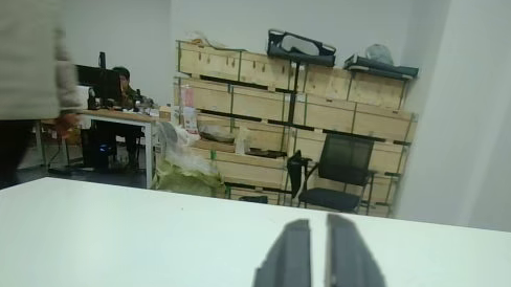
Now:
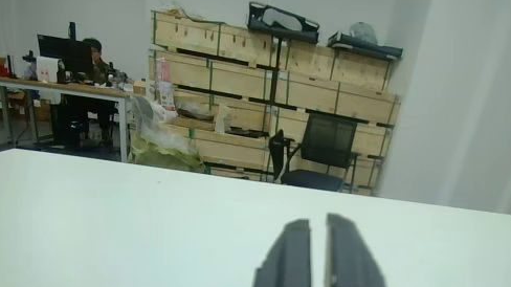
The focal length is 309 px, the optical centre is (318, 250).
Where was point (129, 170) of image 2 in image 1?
[152, 194]
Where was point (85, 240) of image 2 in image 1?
[110, 270]
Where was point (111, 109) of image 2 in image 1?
[138, 133]
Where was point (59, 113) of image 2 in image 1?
[89, 137]
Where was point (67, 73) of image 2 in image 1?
[97, 100]
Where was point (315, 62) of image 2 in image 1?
[332, 84]
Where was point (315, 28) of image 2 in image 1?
[332, 52]
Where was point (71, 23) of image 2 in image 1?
[101, 53]
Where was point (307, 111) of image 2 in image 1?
[324, 131]
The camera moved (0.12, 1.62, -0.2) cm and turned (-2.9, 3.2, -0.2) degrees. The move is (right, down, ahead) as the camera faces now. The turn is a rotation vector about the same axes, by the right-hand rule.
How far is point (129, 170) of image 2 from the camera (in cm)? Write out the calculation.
In image 1: (152, 194)
Lens distortion: small
Corrected for the turn = (152, 194) rotated by (2.9, -3.2, 0.2) degrees = (127, 175)
Disparity in y = 175 − 170 = 5 px, too small to triangulate
Depth by eye ≈ 60.7 cm
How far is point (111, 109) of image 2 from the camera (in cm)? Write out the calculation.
In image 1: (138, 133)
Lens distortion: small
Corrected for the turn = (138, 133) rotated by (2.9, -3.2, 0.2) degrees = (110, 109)
Disparity in x = 110 − 111 = -1 px, too small to triangulate
Depth by eye ≈ 324.9 cm
